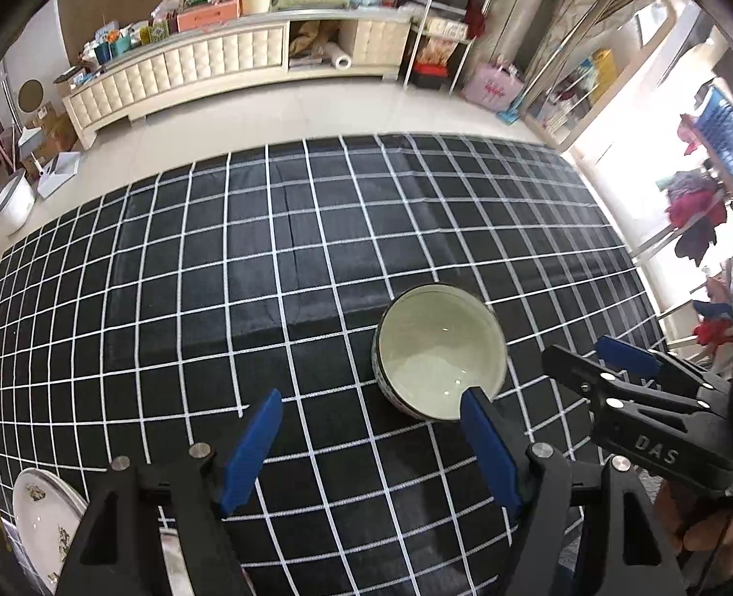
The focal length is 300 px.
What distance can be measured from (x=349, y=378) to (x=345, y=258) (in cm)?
11.5

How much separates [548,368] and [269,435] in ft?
0.483

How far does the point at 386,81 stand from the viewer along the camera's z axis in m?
1.293

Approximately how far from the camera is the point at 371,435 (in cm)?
22.5

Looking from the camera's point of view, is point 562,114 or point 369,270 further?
point 562,114

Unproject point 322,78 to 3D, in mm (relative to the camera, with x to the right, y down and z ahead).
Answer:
(-225, -1131, 1223)

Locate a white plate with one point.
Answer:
(44, 519)

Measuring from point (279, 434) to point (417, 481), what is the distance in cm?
12.1

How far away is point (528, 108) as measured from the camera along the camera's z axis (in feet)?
4.503

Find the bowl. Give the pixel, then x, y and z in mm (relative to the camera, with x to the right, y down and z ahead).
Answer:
[440,356], at (58, 45, 227)

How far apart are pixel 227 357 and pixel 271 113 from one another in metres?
1.196

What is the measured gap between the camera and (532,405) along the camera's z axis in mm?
254

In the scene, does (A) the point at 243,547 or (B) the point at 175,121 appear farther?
(B) the point at 175,121

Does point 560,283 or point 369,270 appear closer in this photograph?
point 369,270

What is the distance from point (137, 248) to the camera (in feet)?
0.854

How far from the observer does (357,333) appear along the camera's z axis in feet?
0.855

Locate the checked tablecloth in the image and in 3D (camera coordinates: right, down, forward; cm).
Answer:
[277, 285], at (-8.2, -1.2, 26.8)

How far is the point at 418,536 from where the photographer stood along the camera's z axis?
19.0cm

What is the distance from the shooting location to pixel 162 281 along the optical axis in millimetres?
250

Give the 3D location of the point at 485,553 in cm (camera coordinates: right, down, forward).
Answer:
(11.2, 23.7, 18.5)
